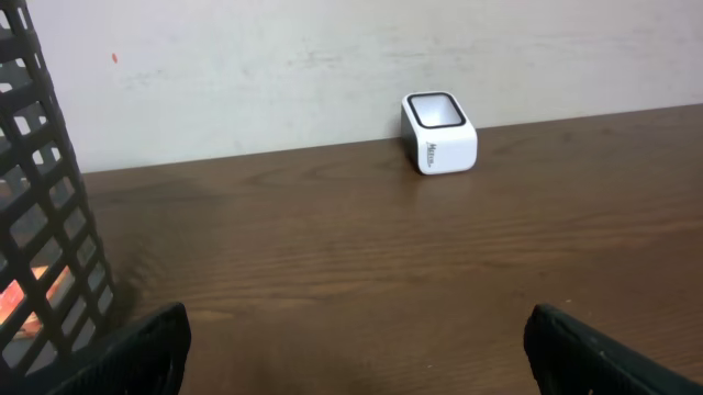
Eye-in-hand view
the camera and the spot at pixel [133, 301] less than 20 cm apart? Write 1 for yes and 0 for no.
0
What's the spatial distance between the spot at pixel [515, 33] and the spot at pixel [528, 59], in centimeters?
5.6
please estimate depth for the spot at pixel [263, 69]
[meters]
0.541
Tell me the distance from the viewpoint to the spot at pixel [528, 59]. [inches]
24.2
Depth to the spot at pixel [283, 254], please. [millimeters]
377
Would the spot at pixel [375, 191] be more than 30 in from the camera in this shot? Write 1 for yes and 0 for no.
0
